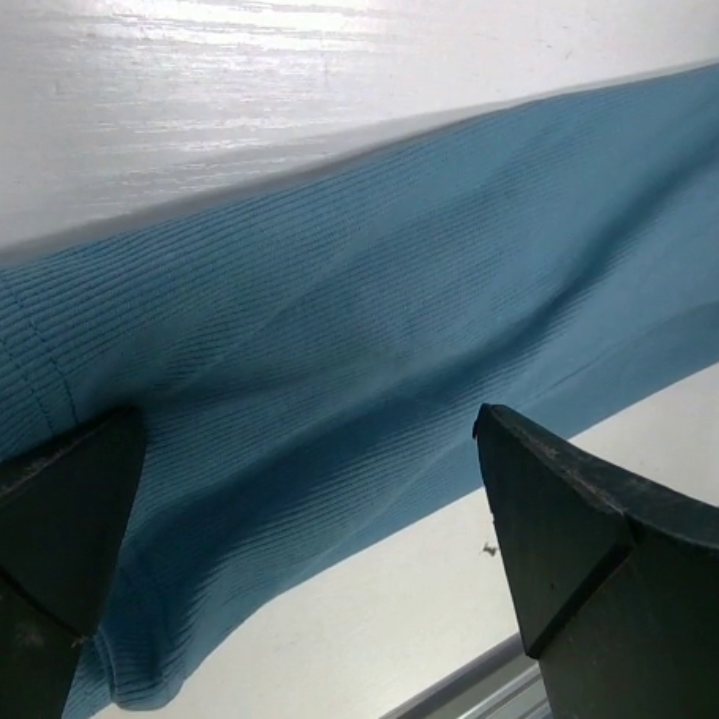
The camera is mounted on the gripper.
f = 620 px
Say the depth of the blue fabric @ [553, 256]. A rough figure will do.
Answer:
It's 21cm away.
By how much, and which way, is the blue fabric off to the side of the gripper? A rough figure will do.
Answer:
That's 8cm right.
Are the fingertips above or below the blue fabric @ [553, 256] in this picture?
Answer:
The fingertips appear below the blue fabric @ [553, 256] in the picture.
